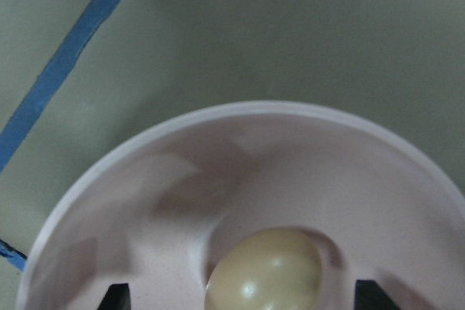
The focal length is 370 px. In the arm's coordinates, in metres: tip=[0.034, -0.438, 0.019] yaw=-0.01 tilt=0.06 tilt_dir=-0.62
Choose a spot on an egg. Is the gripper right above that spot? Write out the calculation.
Egg: at (265, 285)
Where the gripper would land: (239, 292)
Gap right in the picture ≈ 0.009 m
Gap up in the picture ≈ 0.008 m
Picture right, in the arm's axes = (cos(yaw), sin(yaw)) = (cos(-0.01), sin(-0.01)) = (1.000, -0.010)
Picture up, in the arm's axes = (-sin(yaw), cos(yaw)) = (0.010, 1.000)
Move = gap right × picture right + gap up × picture up = 0.009 × (1.000, -0.010) + 0.008 × (0.010, 1.000) = (0.009, 0.008) m
Target = tip + move = (0.034, -0.438) + (0.009, 0.008) = (0.043, -0.430) m
Length of the move = √(0.009² + 0.008²) = 0.012 m
Lined up (within 0.02 m)? 0.012 < 0.02, so yes
